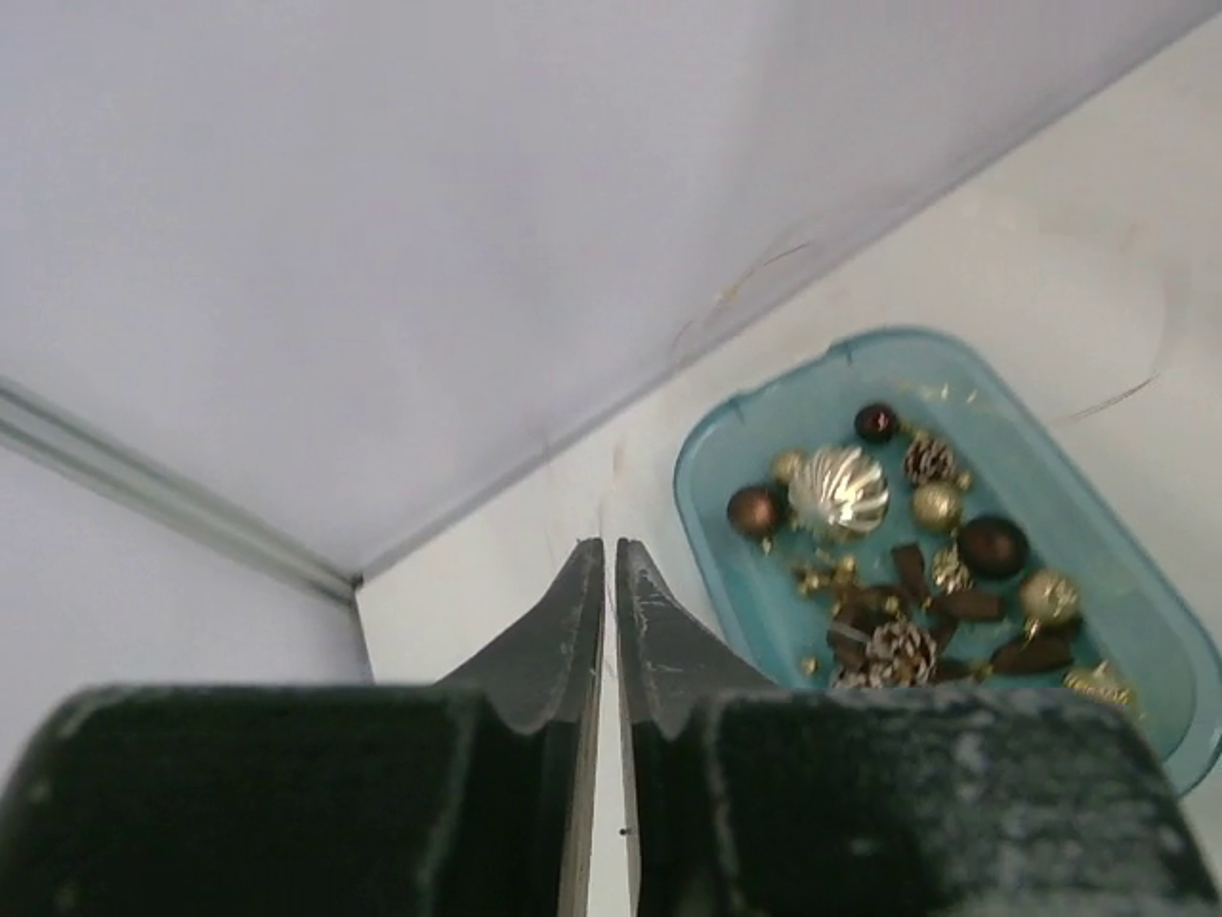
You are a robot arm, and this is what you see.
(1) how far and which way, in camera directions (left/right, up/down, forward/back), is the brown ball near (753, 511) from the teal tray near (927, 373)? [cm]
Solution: 13.4 cm left, 10.9 cm down and 2.0 cm forward
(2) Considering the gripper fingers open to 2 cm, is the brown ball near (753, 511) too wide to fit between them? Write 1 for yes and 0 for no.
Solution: 1
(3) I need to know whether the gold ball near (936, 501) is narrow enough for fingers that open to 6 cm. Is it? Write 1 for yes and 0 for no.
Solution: 1
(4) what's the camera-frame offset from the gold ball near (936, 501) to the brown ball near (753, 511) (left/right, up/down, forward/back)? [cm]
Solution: 12.9 cm left, 1.0 cm down and 4.9 cm forward
